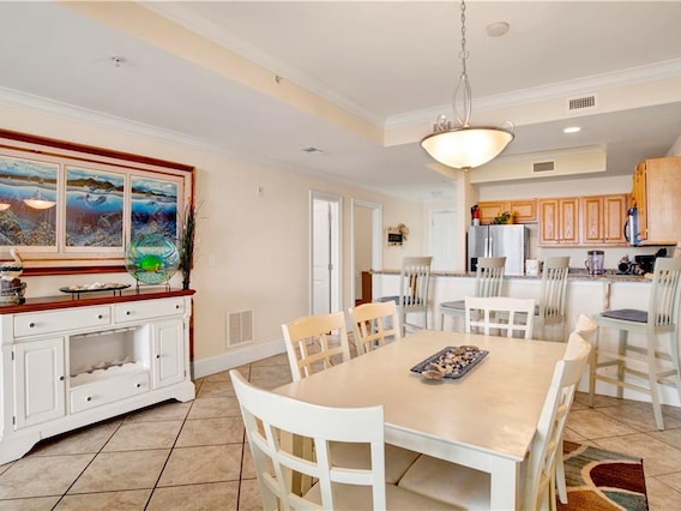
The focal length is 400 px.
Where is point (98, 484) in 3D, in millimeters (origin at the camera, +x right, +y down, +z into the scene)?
(-1319, 1246, 2147)

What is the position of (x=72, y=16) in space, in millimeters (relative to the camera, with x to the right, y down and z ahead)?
(-1243, -1110, 1819)

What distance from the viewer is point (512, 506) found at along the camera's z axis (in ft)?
3.42

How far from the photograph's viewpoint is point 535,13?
7.61 feet

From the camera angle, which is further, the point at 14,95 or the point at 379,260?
the point at 379,260

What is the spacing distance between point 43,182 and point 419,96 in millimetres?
3004

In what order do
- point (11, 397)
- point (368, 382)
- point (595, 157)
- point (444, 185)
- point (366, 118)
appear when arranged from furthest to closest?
point (444, 185) > point (595, 157) > point (366, 118) > point (11, 397) > point (368, 382)

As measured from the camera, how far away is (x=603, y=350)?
361cm

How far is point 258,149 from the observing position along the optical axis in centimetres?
421

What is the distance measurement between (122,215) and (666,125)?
469 centimetres

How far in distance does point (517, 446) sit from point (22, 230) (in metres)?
3.22

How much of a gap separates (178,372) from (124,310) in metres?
0.72

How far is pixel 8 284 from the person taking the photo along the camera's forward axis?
8.05ft

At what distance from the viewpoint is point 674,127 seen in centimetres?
362

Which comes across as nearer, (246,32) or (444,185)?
(246,32)

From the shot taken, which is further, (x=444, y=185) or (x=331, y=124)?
(x=444, y=185)

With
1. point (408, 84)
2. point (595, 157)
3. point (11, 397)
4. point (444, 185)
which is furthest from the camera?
point (444, 185)

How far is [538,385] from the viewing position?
1.59 metres

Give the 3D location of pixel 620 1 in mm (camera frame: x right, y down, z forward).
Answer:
(1524, -1383, 2240)

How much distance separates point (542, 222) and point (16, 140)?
6.23 meters

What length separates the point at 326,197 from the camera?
5.68 m

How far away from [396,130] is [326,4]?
6.45 feet

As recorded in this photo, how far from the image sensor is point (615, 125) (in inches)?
138
